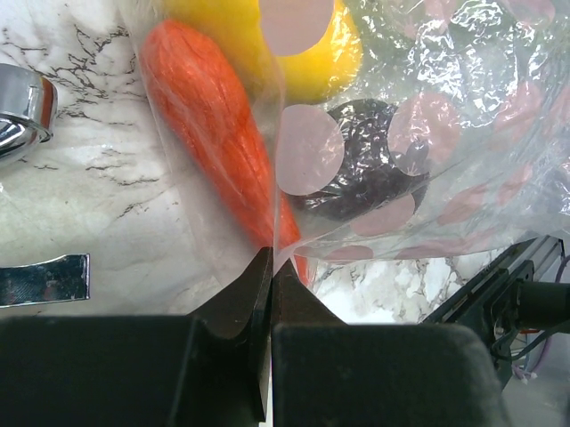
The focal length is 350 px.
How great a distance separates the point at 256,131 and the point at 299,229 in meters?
0.048

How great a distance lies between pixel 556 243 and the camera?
0.673 m

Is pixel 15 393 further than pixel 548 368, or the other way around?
pixel 548 368

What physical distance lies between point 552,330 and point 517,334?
38 millimetres

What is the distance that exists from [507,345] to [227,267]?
412 millimetres

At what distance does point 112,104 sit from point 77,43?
27mm

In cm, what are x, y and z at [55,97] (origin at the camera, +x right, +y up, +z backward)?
(-8.2, 4.3, -12.3)

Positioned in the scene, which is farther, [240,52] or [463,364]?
[240,52]

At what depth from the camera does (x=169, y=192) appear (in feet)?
0.539

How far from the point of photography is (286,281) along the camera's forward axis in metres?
0.105

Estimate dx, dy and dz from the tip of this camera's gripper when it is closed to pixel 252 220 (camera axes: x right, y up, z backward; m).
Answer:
(-0.010, 0.018, -0.013)

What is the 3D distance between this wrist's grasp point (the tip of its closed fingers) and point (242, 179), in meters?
0.038

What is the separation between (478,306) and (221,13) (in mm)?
405

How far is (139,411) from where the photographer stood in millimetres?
28

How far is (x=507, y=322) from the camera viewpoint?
1.412 feet

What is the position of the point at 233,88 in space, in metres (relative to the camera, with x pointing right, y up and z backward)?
(-0.022, 0.053, -0.144)

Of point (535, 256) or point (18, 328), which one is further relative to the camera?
point (535, 256)

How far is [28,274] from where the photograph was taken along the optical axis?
0.339 ft

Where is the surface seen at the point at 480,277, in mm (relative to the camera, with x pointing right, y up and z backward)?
(230, -72, -412)

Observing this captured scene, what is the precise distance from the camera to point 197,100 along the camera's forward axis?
14.1 centimetres

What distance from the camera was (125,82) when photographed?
154 mm

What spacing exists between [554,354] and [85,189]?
0.753 meters

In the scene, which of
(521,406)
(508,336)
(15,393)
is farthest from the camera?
(521,406)

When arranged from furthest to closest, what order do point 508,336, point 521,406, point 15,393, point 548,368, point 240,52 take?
point 548,368 > point 521,406 > point 508,336 > point 240,52 > point 15,393

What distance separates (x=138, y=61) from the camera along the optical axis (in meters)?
0.154

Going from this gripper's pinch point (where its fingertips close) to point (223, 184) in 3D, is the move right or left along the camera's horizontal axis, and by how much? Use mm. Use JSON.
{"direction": "left", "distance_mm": 23}

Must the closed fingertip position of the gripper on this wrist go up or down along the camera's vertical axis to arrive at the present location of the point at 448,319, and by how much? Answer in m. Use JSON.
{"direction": "down", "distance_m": 0.085}
